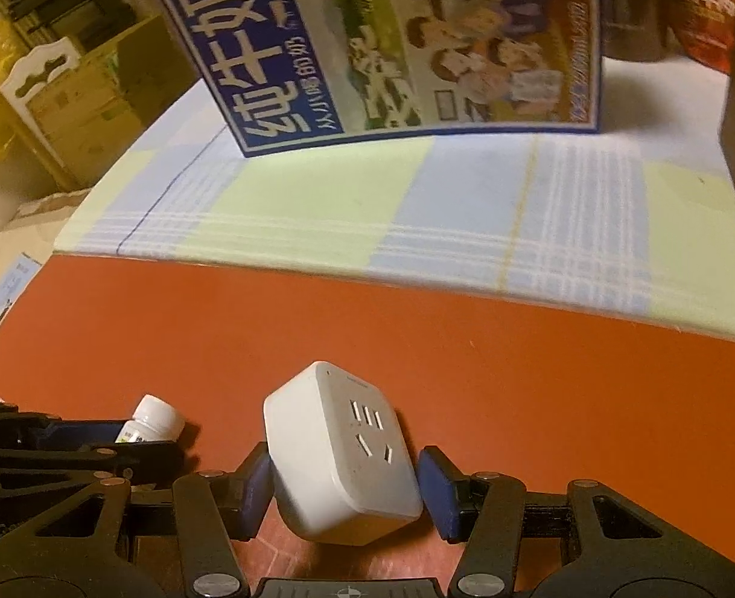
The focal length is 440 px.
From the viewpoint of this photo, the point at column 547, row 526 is 83 millimetres away.
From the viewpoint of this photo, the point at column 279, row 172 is 329 millimetres away.
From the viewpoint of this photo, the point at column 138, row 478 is 153 millimetres away.
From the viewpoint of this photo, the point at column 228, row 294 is 260 millimetres away.
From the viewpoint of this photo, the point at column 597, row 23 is 211 millimetres away.
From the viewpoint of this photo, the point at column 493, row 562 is 61 millimetres away.
